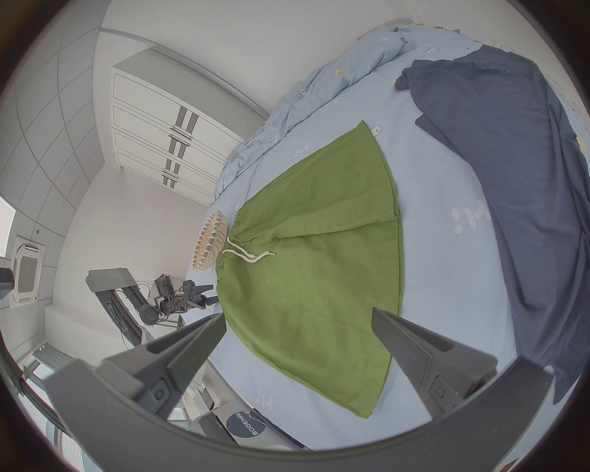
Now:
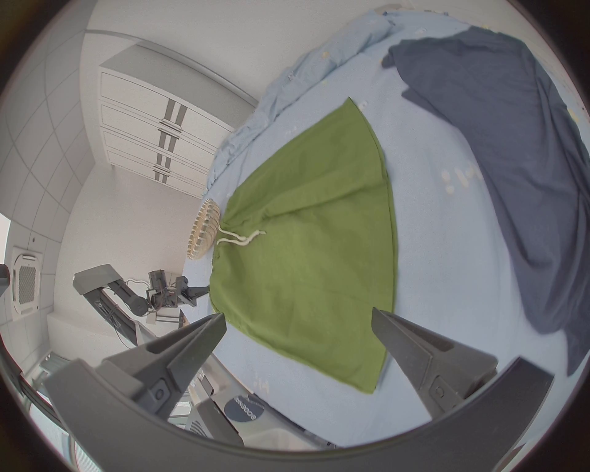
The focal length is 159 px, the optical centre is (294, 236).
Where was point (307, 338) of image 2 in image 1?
[311, 362]
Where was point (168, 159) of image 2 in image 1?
[177, 165]
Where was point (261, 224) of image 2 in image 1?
[271, 244]
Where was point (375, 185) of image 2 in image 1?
[386, 220]
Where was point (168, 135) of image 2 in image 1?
[178, 142]
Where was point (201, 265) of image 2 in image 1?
[206, 275]
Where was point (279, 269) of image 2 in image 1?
[287, 292]
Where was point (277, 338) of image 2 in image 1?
[283, 360]
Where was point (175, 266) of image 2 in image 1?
[179, 270]
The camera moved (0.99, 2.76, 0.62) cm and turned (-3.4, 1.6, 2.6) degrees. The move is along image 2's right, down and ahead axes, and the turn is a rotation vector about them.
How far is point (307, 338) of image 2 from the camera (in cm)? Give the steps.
In image 1: (311, 362)
Lens distortion: too large to triangulate
Depth by eye ≈ 19.0 cm
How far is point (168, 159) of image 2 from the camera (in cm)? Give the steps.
In image 1: (177, 165)
Lens distortion: too large to triangulate
Depth by eye ≈ 146.2 cm
